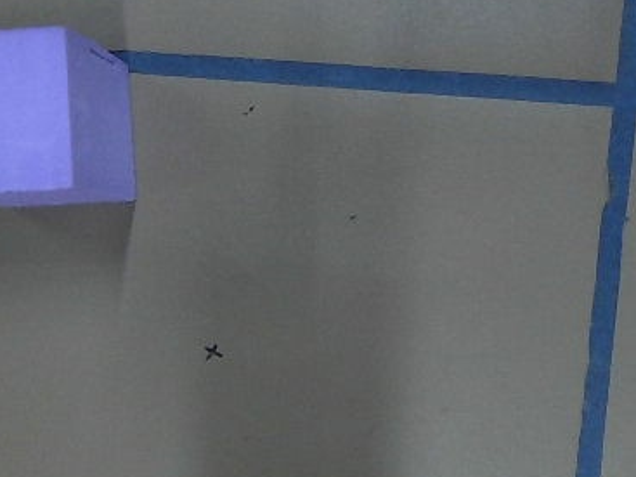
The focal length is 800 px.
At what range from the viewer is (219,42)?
0.357 meters

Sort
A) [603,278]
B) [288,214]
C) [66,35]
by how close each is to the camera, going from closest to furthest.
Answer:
[66,35]
[603,278]
[288,214]

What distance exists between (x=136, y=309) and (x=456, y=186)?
15.1 cm

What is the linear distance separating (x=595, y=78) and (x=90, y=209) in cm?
22.5

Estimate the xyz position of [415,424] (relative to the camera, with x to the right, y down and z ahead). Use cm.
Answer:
(4.2, 8.0, 34.0)

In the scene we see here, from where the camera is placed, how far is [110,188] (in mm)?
337

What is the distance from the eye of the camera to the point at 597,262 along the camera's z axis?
0.330m

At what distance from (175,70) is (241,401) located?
148mm

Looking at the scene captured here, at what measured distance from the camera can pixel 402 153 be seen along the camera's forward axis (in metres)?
0.344

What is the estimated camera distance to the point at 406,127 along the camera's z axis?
0.344 m

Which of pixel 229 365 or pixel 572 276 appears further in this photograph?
pixel 229 365

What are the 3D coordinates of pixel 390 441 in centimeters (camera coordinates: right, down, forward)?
(3.1, 8.8, 34.1)

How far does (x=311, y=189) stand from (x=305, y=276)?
38 millimetres

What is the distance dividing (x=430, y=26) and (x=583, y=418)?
179 mm

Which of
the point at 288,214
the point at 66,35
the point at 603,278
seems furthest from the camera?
the point at 288,214

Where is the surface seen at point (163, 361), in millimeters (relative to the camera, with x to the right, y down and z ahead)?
(-68, 55, 358)

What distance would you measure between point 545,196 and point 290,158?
11.0 centimetres

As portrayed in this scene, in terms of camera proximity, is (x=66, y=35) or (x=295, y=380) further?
(x=295, y=380)

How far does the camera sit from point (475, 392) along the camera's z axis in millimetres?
336

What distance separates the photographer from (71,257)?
1.199 ft

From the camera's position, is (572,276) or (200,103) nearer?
(572,276)

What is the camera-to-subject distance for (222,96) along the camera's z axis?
357 millimetres

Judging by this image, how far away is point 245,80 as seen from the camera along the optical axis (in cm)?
35.5
